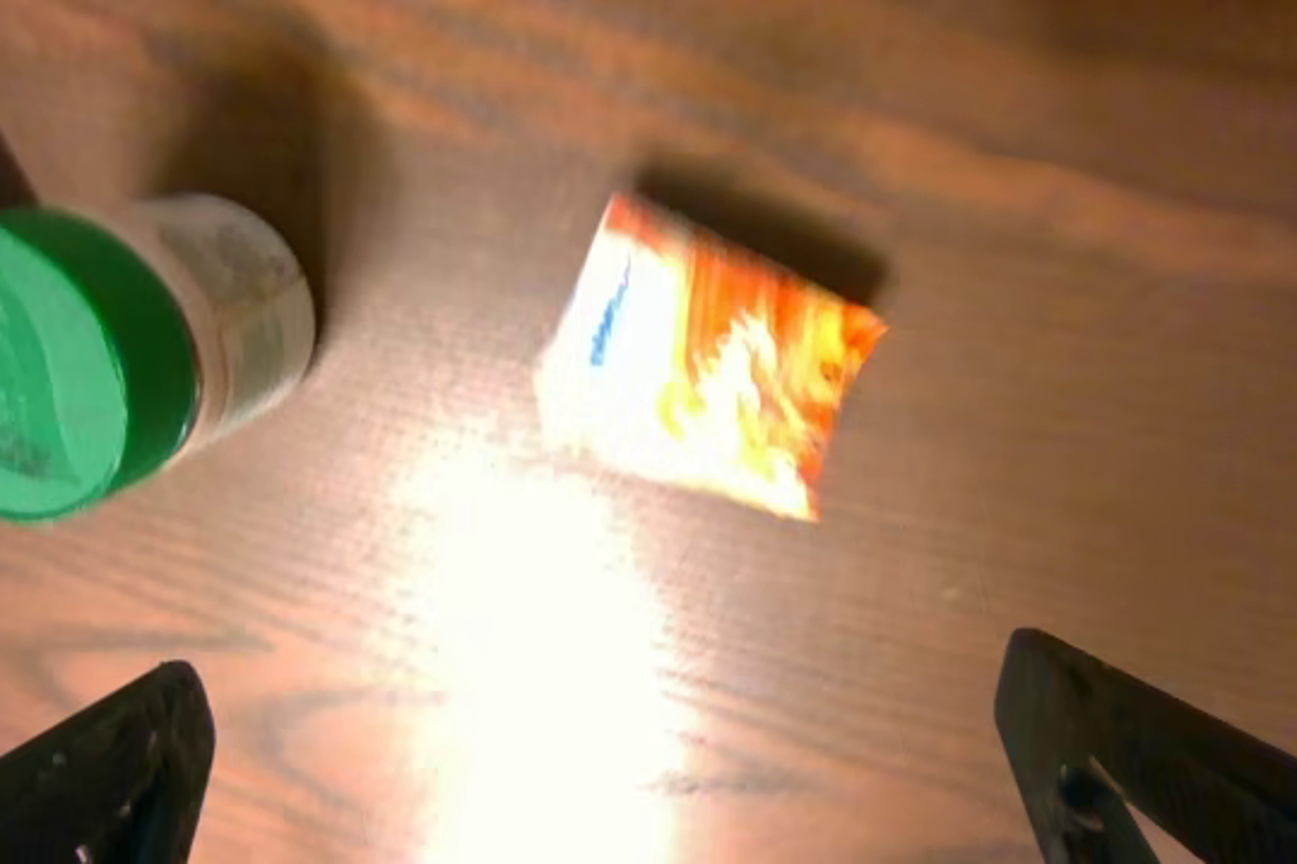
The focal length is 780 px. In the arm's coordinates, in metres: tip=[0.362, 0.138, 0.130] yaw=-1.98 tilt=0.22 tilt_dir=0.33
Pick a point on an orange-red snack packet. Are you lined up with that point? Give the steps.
Orange-red snack packet: at (706, 354)
Spot straight below the gripper: (652, 445)
Offset right in the picture ~ 0.013 m
Offset up in the picture ~ 0.025 m
Picture right, in the arm's axes = (cos(yaw), sin(yaw)) = (cos(-1.98), sin(-1.98)) = (-0.398, -0.917)
Picture up, in the arm's axes = (-sin(yaw), cos(yaw)) = (0.917, -0.398)
Move = offset right * picture right + offset up * picture up = 0.013 * (-0.398, -0.917) + 0.025 * (0.917, -0.398) = (0.018, -0.022) m
Goal = tip + move = (0.362, 0.138) + (0.018, -0.022) = (0.380, 0.116) m
Distance to move = sqrt(0.018**2 + (-0.022)**2) = 0.028 m
Lined up (within 0.02 m)? 0.028 >= 0.02, so no
